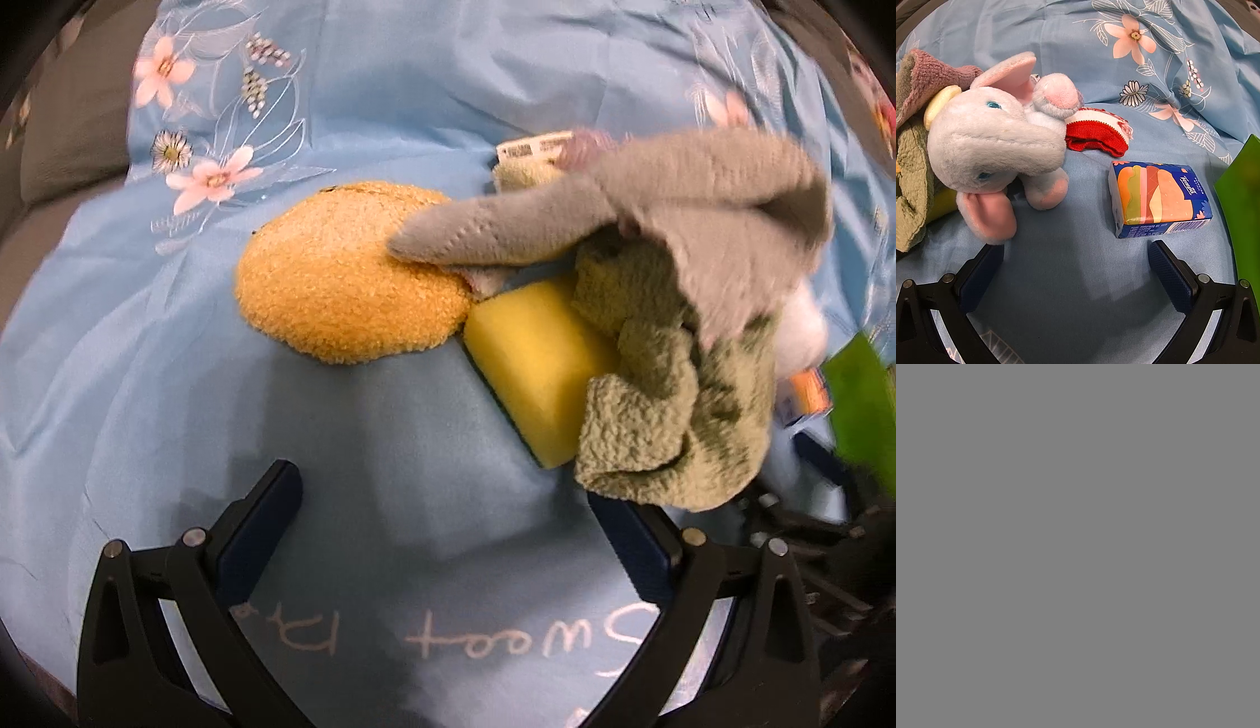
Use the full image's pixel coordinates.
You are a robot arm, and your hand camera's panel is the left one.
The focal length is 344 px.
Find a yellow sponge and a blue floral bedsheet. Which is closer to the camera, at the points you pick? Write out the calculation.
Yellow sponge: pixel (538, 358), depth: about 11.3 cm
Blue floral bedsheet: pixel (393, 85), depth: about 22.6 cm
Compare the depths: 11.3 < 22.6
Closer to the camera: yellow sponge
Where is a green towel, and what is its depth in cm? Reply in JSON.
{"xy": [673, 415], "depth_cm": 7.9}
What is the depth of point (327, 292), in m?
0.12
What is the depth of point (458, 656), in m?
0.08
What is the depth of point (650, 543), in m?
0.07
